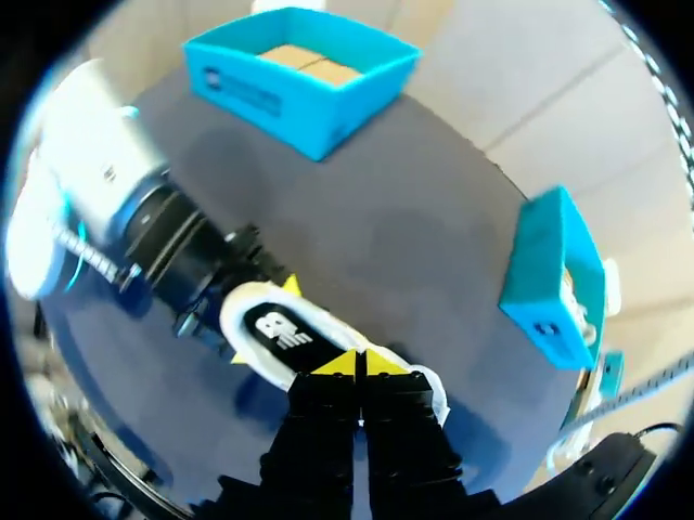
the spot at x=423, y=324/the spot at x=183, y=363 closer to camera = the spot at x=183, y=363
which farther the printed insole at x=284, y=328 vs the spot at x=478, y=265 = the spot at x=478, y=265
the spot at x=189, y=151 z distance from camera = 26.5 centimeters
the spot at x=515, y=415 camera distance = 35.6 centimeters
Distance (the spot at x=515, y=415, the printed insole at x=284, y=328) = 53.8 centimeters
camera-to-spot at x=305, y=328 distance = 23.7 centimeters
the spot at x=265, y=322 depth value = 22.7 centimeters
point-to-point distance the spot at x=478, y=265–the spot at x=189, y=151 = 55.5 centimeters
